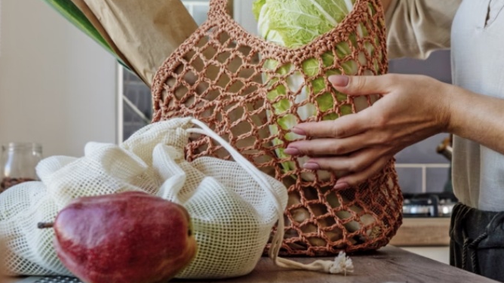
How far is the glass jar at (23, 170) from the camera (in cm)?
147.7
